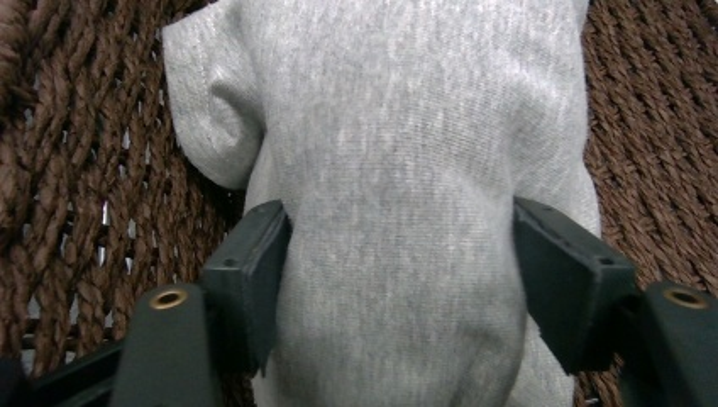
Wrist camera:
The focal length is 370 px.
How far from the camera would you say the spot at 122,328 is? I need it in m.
0.089 m

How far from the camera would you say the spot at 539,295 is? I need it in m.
0.075 m

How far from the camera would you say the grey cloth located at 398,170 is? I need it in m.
0.082 m

